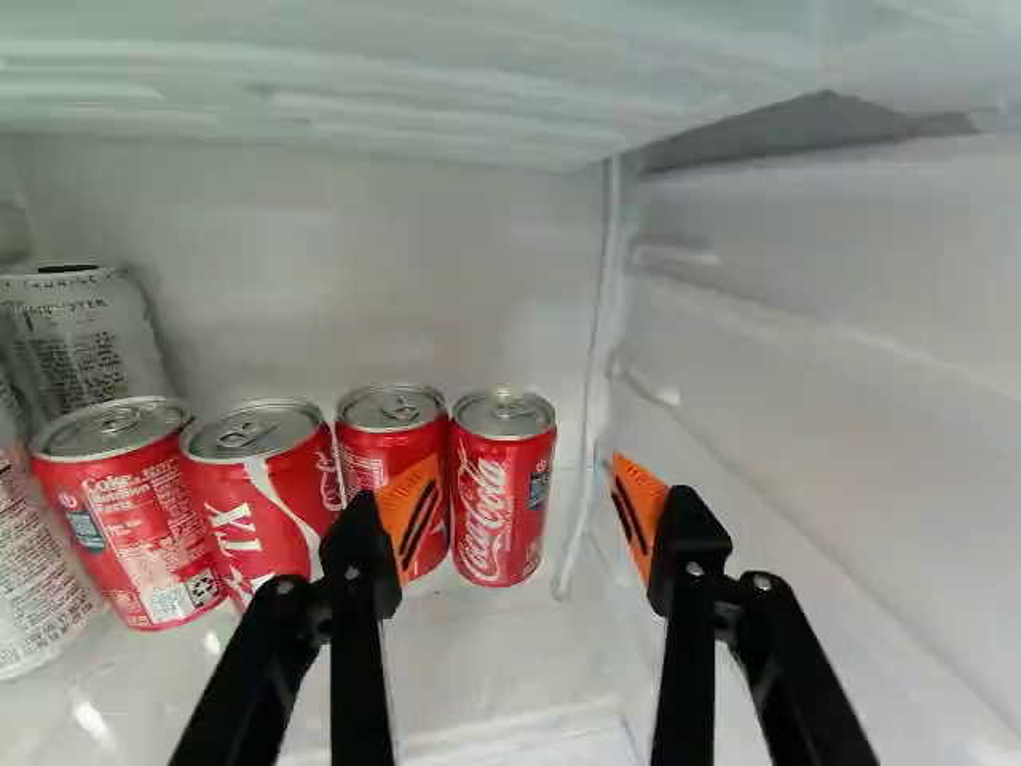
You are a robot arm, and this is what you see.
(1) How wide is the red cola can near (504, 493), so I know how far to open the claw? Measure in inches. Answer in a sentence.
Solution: From the image, the width of the red cola can near (504, 493) is estimated at 2.0 inches.
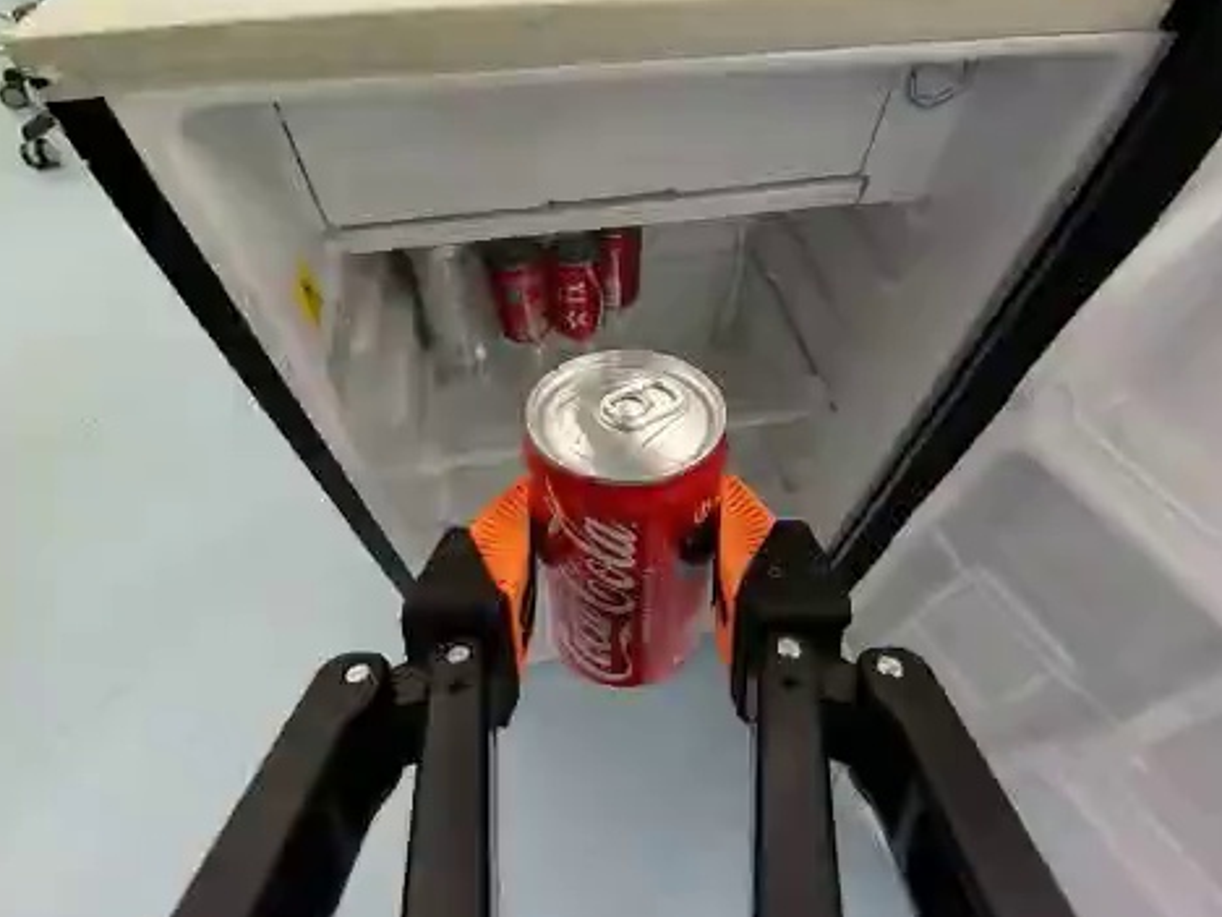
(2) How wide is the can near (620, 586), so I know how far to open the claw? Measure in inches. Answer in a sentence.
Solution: From the image, the width of the can near (620, 586) is estimated at 1.6 inches.
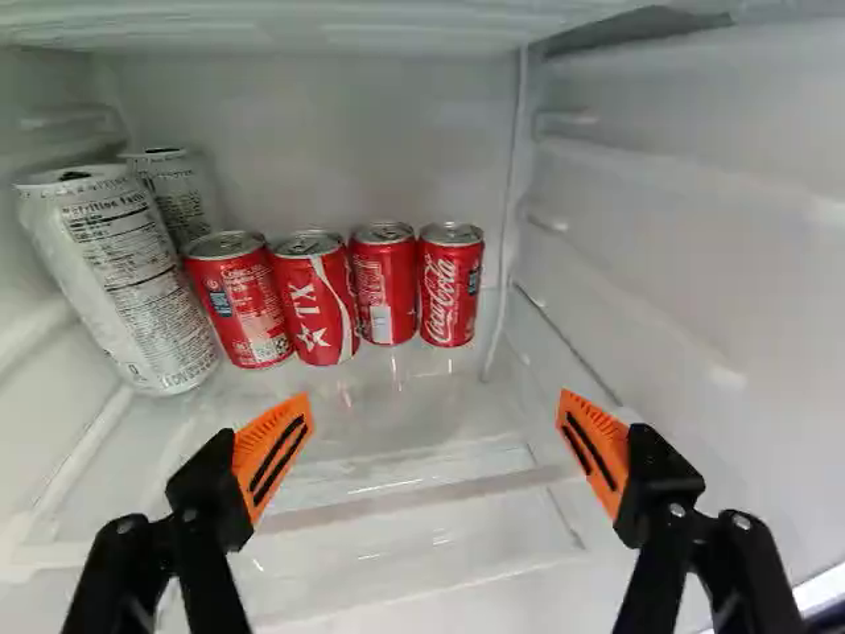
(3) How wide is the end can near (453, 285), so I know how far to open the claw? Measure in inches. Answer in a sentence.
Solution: From the image, the width of the end can near (453, 285) is estimated at 2.1 inches.
